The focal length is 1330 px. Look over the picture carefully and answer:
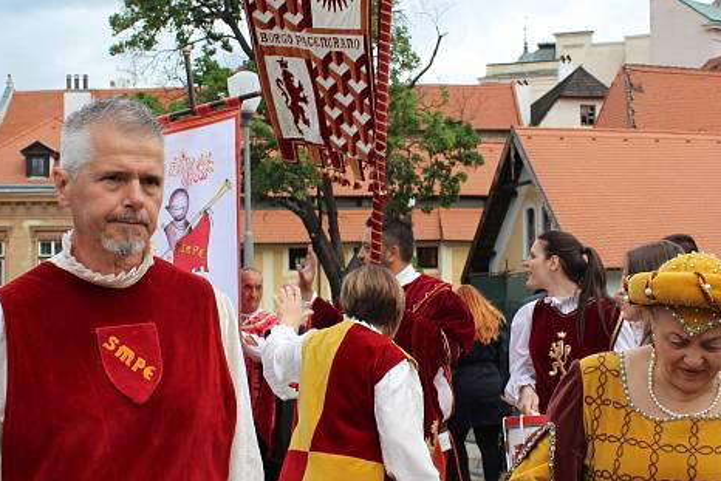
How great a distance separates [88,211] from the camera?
2878mm

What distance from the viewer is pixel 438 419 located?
6.43 metres

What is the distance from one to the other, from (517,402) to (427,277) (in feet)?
3.66

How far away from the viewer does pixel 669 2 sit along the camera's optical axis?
70.0 meters

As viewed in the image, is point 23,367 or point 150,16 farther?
point 150,16

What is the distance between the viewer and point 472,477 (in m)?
13.4

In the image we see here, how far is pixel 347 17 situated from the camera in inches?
263

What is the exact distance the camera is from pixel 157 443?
2.79 m

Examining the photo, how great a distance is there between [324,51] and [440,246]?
44877mm

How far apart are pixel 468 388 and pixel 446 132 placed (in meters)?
23.2

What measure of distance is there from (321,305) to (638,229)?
24138mm

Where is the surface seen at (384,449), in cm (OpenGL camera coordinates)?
(9, -77, -485)

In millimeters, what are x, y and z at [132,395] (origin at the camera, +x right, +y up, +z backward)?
(-476, -323, -2768)

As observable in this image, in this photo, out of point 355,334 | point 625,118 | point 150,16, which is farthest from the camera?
point 625,118

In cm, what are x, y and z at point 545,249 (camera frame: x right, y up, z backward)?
(98, -5, -698)

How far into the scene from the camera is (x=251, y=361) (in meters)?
8.21

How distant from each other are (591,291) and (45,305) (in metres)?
4.59

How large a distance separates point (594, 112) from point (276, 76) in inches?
2287

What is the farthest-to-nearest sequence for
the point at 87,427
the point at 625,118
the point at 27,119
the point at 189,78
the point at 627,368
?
the point at 27,119 → the point at 625,118 → the point at 189,78 → the point at 627,368 → the point at 87,427

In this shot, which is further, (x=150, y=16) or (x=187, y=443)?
(x=150, y=16)

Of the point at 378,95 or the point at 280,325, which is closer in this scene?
the point at 280,325

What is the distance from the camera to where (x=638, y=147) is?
3229cm

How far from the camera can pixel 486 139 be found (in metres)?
63.2
